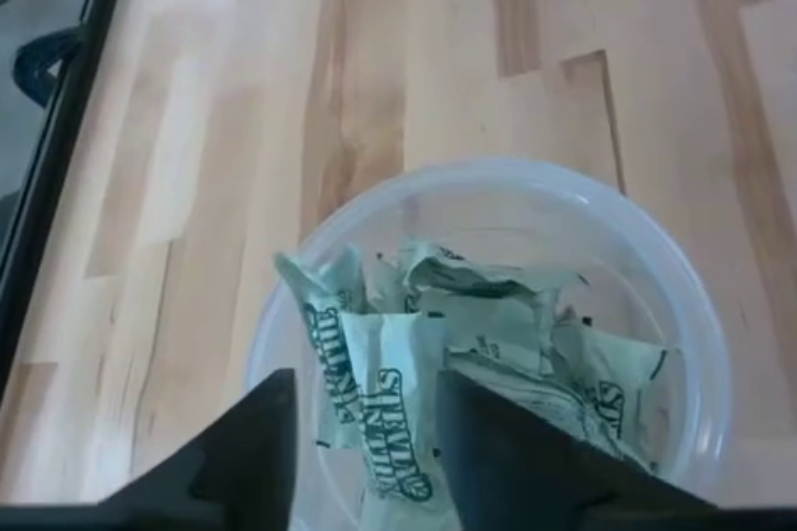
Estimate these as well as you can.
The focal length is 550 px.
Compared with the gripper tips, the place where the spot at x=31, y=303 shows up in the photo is higher.
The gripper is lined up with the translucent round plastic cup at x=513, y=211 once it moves 3.7 centimeters right and 3.0 centimeters up.
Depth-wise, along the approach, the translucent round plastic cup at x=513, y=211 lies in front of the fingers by 3.5 centimeters.
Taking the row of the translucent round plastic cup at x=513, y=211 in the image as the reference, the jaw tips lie below it.
